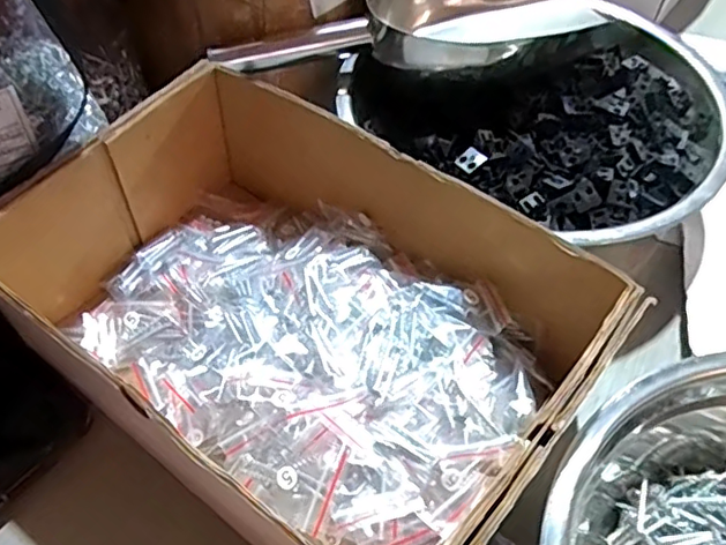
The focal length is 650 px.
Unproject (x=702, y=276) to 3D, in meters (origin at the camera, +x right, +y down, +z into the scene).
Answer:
(0.214, 0.004, 0.442)

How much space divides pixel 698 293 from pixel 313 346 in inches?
10.11

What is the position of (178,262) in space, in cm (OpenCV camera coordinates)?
(-12.0, -0.6, 41.2)

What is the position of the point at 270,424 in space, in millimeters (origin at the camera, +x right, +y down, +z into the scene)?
(-46, 76, 315)

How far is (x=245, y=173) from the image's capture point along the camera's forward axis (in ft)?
1.550

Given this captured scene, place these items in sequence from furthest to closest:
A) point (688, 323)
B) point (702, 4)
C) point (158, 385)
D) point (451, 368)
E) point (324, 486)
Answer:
point (702, 4), point (688, 323), point (158, 385), point (451, 368), point (324, 486)

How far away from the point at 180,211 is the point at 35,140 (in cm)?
11.4

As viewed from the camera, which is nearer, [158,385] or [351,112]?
[158,385]

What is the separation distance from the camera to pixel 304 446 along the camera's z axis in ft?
0.994

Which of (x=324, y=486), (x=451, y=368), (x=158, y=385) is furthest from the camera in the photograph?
(x=158, y=385)

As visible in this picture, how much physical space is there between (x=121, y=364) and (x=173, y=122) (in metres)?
0.151

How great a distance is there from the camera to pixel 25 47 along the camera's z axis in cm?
36.8

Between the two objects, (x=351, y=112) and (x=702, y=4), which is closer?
(x=351, y=112)

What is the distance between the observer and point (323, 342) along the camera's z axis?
32.8 centimetres

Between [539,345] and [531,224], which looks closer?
[531,224]

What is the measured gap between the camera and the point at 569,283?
34.6 centimetres

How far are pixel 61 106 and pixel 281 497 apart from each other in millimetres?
248

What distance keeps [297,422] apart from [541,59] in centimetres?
28.3

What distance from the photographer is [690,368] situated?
0.328 m

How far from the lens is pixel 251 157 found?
46.7cm

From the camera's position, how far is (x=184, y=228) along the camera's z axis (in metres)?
0.434

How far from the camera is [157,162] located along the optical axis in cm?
40.3

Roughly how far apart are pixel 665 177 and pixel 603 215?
0.057 metres
